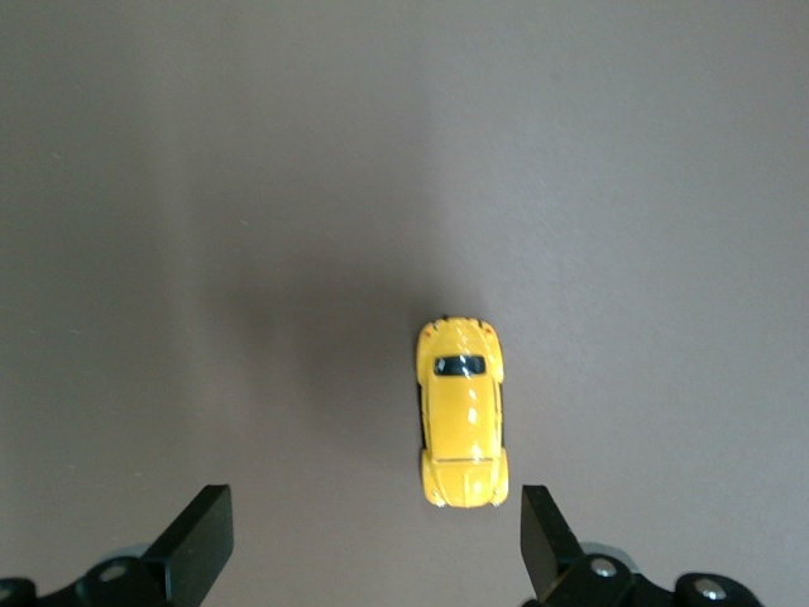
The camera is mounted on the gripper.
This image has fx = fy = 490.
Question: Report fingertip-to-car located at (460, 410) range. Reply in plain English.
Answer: Distance from the fingertips to the car located at (460, 410): 94 mm.

